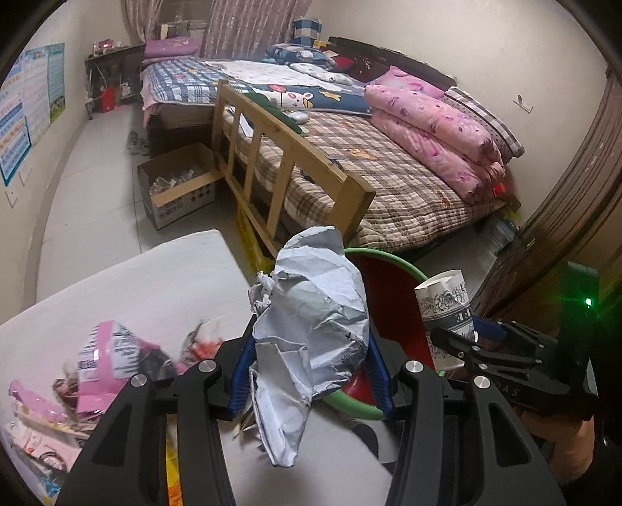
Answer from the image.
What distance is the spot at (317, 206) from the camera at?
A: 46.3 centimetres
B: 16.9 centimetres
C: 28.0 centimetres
A
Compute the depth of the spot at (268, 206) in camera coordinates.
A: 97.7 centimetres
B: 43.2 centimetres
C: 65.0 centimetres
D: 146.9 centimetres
C
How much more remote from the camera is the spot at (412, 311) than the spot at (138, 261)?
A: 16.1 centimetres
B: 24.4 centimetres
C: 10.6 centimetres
C
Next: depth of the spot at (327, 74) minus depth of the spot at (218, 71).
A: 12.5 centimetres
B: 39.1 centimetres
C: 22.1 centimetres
B
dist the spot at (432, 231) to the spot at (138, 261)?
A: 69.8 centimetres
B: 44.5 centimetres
A
